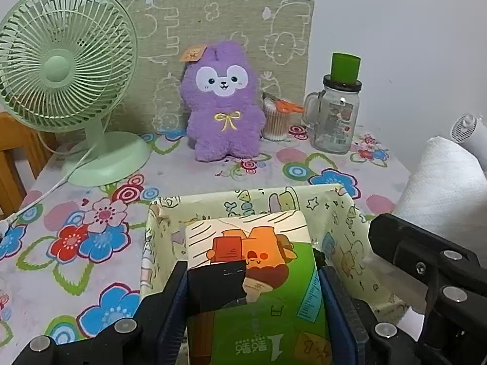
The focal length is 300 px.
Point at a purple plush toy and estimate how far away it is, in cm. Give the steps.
Pixel: (218, 88)
Edge pixels: (189, 107), (256, 96)
Apparent size = √((256 - 189)² + (107 - 96)²) = 68 px
True size ≈ 11.7 cm
Depth = focal length × true size / apparent size = 300 × 11.7 / 68 = 51.6 cm
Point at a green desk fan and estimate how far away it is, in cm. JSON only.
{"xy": [64, 46], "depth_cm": 27.9}
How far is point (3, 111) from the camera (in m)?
0.460
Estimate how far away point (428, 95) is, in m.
0.671
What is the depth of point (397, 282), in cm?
11.0
